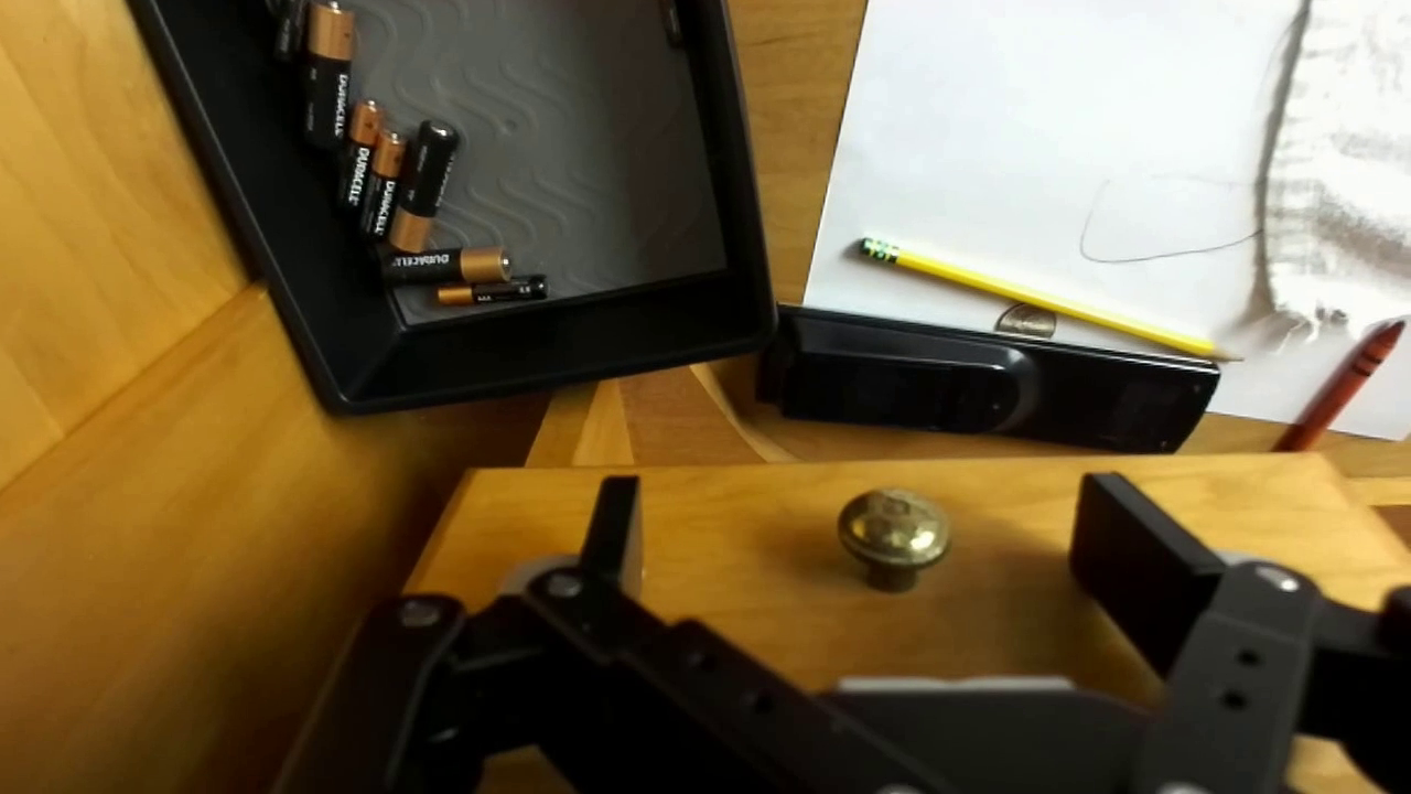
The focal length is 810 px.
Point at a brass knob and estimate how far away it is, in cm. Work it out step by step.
Position in the image: (896, 529)
Edges: (860, 494), (926, 568)
Size in the image = sqrt((926 - 860)^2 + (568 - 494)^2) = 99 px
True size: about 1.9 cm
Depth = focal length * true size / size in the image = 810 * 1.9 / 99 = 15.5 cm
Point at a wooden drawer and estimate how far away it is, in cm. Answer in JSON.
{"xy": [772, 597], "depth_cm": 15.8}
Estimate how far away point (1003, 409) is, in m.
0.341
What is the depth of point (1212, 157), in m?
0.297
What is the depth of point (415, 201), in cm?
29.3
